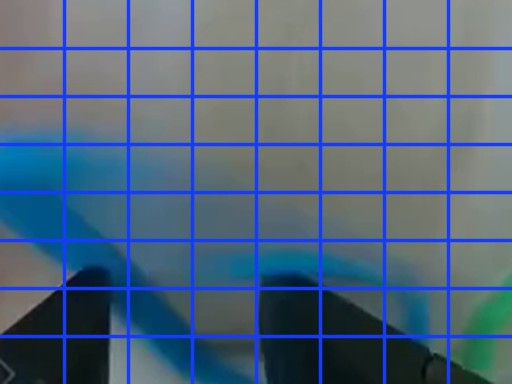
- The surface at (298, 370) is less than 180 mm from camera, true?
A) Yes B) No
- A
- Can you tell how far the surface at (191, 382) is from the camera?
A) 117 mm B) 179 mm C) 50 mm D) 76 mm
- A
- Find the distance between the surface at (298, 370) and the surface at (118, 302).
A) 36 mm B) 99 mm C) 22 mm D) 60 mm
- A
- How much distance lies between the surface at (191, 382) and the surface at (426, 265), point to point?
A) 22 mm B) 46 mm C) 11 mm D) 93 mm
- B
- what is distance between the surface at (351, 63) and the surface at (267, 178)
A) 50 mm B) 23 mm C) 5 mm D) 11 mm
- B
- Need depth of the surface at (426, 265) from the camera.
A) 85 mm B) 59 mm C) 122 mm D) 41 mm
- C
